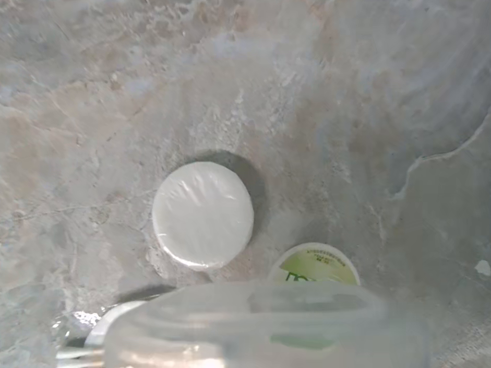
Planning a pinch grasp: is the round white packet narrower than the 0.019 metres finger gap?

nope

